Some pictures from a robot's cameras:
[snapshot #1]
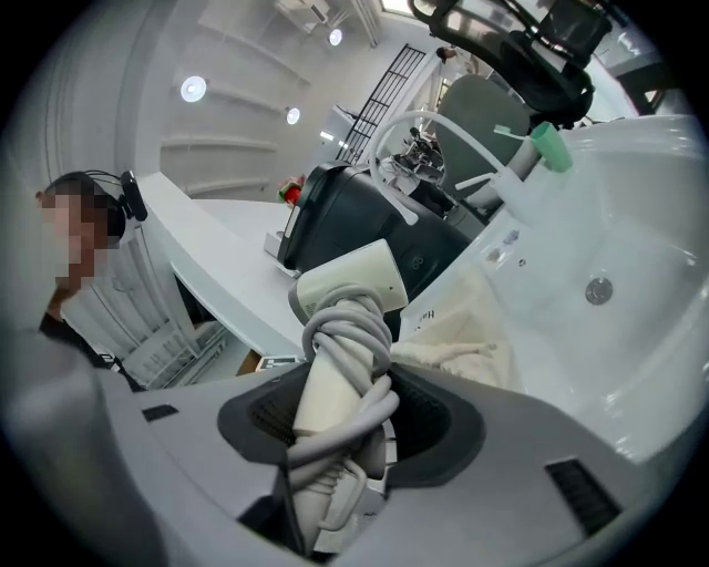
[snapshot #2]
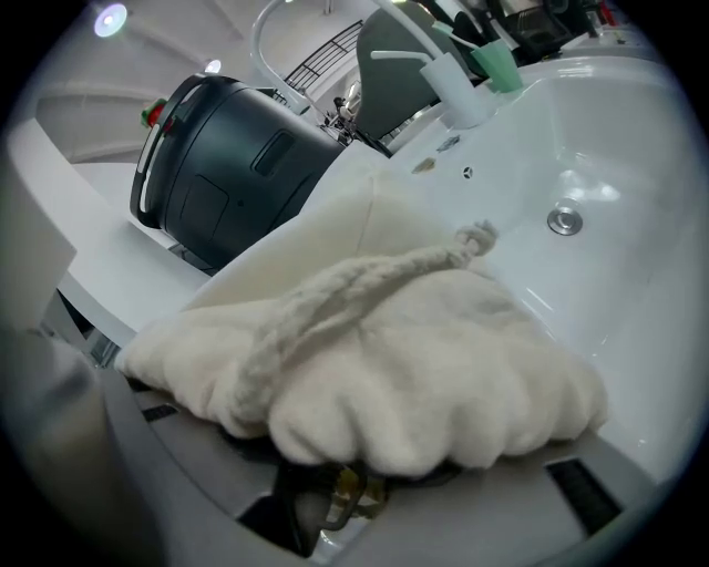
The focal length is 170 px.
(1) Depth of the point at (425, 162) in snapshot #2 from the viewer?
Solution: That's 9 inches.
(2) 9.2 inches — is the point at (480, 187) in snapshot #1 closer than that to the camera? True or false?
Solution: false
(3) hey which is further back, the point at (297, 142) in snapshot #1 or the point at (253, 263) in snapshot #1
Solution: The point at (297, 142) in snapshot #1, I'd say.
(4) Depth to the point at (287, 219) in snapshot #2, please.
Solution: Its depth is about 16 inches.
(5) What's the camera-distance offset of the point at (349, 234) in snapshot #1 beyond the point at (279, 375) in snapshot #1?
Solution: That's about 21 inches.
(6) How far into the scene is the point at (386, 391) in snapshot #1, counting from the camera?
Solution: Its depth is about 3 inches.
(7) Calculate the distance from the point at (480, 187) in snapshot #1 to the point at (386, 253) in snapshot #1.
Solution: I get 25 inches.
